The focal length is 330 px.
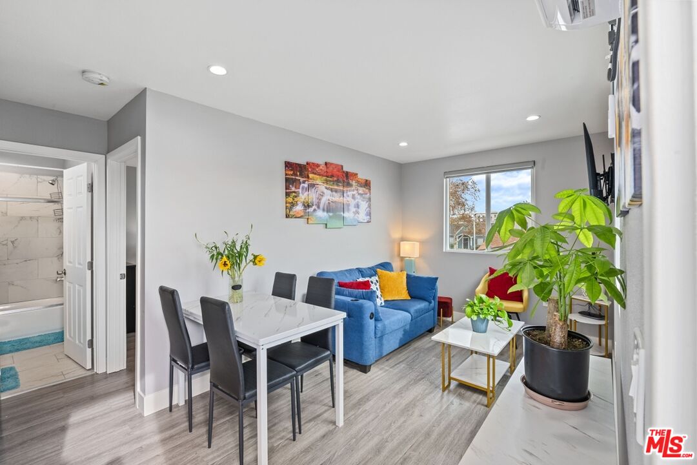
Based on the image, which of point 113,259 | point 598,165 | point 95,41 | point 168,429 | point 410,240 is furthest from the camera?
point 410,240

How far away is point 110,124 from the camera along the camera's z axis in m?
3.20

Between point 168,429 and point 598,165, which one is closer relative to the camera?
point 168,429

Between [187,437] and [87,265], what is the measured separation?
203cm

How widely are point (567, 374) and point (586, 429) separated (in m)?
0.17

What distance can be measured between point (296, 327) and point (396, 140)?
2.87 meters

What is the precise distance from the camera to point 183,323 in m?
2.24

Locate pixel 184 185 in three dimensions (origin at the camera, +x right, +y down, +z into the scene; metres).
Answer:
(-1.39, -0.40, 2.76)

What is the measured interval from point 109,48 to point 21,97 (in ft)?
4.46

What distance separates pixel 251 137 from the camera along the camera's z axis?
3.30 metres

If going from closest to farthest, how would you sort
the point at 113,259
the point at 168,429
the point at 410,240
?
the point at 168,429, the point at 113,259, the point at 410,240

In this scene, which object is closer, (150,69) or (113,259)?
(150,69)

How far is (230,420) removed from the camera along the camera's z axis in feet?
8.04

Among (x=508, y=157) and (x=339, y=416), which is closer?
(x=339, y=416)

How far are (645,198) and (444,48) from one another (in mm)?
2040

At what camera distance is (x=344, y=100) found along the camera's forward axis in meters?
2.86

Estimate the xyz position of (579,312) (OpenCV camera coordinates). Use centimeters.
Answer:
(271, 94, 382)

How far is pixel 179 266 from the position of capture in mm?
2744

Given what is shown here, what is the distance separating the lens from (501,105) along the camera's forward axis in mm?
2977

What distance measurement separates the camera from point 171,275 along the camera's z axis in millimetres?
2699

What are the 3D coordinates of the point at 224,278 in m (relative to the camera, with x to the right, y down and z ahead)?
(-1.17, 0.44, 3.08)

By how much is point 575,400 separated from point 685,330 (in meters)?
1.15

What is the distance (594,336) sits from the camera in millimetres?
4035
